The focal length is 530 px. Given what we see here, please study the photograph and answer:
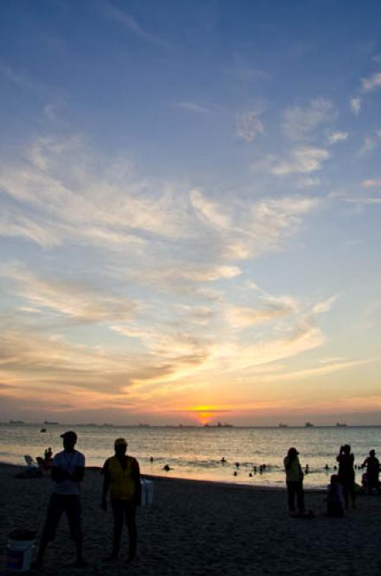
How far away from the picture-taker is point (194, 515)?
16.6 meters

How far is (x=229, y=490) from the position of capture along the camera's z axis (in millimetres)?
26212

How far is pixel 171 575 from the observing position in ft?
28.5

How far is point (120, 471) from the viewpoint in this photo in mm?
9422

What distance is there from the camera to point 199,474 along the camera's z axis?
46370 millimetres

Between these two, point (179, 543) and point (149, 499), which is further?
point (149, 499)

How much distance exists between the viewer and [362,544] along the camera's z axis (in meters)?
12.0

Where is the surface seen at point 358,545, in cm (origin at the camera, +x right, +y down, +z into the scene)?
(379, 583, 1185)

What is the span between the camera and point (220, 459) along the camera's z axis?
68766mm

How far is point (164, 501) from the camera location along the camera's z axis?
2025 centimetres

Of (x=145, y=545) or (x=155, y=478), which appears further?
(x=155, y=478)

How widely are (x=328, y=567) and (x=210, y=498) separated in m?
13.3

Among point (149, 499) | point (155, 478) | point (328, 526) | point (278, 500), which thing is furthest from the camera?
point (155, 478)

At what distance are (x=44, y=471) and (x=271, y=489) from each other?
13.7 metres

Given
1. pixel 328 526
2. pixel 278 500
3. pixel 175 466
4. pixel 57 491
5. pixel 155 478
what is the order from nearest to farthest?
pixel 57 491 → pixel 328 526 → pixel 278 500 → pixel 155 478 → pixel 175 466

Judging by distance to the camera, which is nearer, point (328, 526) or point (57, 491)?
point (57, 491)

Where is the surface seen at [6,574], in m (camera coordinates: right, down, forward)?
(-2.83, 4.43, 8.21)

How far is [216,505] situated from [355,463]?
53.0 meters

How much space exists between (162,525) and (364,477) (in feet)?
42.5

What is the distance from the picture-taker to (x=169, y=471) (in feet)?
157

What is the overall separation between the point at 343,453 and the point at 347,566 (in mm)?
9943

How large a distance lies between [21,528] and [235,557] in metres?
5.60

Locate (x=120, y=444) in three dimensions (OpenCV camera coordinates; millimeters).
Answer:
(-1246, 2796, 9431)
